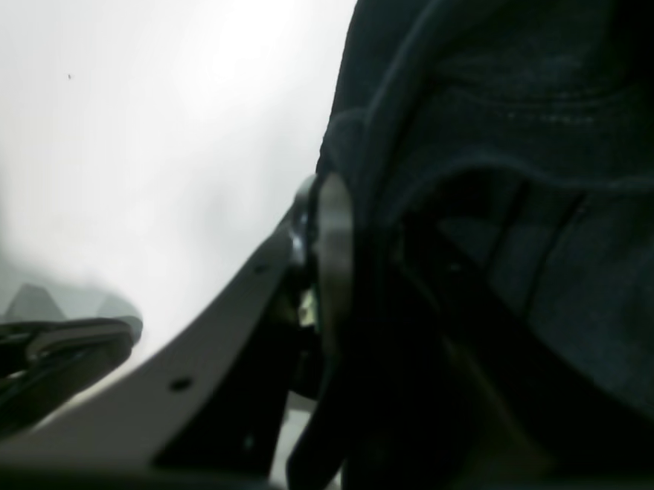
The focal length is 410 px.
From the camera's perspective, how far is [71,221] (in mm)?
251

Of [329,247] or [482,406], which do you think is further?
[329,247]

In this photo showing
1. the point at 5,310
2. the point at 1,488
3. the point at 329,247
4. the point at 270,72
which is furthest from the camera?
the point at 5,310

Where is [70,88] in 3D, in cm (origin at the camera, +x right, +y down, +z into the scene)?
(-14.6, -9.0, 24.3)

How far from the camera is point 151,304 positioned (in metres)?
0.24

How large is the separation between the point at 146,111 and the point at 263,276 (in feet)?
0.60

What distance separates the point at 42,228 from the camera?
10.21 inches

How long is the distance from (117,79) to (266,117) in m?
0.09

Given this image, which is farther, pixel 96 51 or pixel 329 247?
pixel 96 51

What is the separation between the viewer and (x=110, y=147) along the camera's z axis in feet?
0.78

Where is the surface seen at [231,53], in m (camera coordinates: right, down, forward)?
(-0.047, -0.096, 0.207)

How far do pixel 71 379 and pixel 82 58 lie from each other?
0.17 m

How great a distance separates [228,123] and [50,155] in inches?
4.72

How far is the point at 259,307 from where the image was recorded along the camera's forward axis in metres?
0.07

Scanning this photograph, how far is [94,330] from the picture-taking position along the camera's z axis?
0.22 meters

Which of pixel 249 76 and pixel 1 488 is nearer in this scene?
pixel 1 488

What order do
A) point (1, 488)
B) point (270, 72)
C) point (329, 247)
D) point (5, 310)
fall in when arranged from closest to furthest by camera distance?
point (1, 488) → point (329, 247) → point (270, 72) → point (5, 310)

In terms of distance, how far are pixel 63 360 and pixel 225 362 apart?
0.647ft

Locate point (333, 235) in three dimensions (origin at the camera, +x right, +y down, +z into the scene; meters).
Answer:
(0.002, -0.002, 0.092)

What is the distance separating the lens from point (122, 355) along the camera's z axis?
23.3 centimetres

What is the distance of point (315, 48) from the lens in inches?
7.57

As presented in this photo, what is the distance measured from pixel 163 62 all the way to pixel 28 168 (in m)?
0.11

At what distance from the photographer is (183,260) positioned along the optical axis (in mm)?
227
